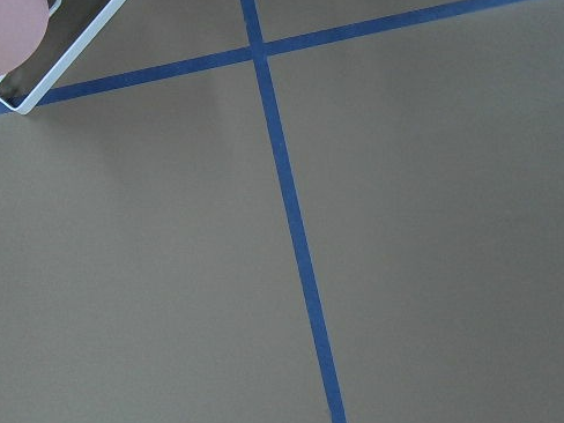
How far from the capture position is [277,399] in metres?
0.371

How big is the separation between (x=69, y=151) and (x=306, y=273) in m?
0.187

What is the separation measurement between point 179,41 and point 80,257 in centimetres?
16.8

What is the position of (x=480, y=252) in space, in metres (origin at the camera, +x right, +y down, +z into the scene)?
(0.136, 0.028, 0.378)

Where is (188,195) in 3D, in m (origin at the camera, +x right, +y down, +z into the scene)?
(-0.065, -0.011, 0.373)

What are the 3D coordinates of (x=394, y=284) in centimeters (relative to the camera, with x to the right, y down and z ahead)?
(7.7, 5.0, 37.6)

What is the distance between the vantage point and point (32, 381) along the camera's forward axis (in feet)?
1.198

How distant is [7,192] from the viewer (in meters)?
0.369

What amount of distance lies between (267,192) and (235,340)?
0.343ft

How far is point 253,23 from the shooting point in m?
0.378

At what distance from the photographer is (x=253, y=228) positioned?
374 mm

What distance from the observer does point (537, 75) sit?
383 millimetres

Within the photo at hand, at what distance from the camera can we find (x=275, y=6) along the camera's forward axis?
0.379 m

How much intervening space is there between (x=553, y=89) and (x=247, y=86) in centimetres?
21.3

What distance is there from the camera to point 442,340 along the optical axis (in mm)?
376

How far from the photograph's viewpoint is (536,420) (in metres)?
0.376

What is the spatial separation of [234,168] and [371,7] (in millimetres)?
150

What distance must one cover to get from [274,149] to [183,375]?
0.168 metres
